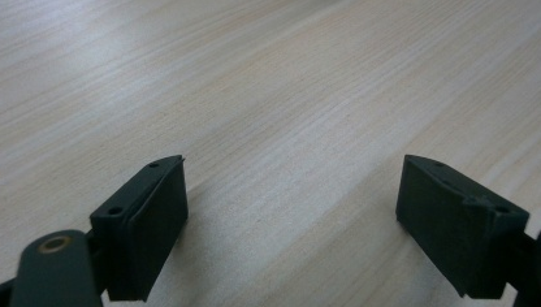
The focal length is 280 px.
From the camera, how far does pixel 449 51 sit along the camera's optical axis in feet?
0.48

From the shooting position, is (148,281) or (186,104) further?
(186,104)

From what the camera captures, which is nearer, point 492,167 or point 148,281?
point 148,281

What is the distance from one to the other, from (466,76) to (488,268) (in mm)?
112

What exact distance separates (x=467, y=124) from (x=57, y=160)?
0.574 feet

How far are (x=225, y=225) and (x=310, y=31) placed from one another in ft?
0.37

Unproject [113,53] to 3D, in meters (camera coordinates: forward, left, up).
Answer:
(0.142, 0.080, 0.051)

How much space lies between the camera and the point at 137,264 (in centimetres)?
6.3

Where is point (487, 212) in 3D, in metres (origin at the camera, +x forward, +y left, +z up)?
(0.059, -0.046, -0.013)

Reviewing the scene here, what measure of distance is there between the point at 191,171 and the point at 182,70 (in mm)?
55

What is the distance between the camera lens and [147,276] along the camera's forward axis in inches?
2.63

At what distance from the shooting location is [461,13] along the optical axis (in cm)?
16.3

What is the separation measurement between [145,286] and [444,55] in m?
0.17

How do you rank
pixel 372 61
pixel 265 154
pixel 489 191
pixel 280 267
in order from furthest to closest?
pixel 372 61 > pixel 265 154 > pixel 280 267 > pixel 489 191

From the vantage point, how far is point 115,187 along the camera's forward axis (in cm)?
10.8

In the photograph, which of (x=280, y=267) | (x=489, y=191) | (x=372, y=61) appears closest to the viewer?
(x=489, y=191)

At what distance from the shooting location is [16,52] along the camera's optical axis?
142 millimetres

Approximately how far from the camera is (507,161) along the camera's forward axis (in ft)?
0.38

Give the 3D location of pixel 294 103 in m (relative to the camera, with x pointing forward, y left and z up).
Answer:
(0.128, -0.011, 0.023)

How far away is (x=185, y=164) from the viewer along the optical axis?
0.11 meters

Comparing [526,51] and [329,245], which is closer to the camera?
[329,245]

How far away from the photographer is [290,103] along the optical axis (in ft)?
0.42

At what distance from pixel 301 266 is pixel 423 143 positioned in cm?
7.3
